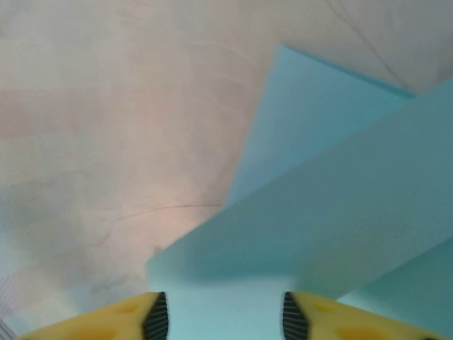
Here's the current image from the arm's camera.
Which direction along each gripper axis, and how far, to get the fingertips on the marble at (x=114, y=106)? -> 0.052 m left; 0.043 m up; 0.082 m forward
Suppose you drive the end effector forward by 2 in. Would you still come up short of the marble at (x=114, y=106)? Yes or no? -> yes
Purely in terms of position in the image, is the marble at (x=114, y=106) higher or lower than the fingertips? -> higher
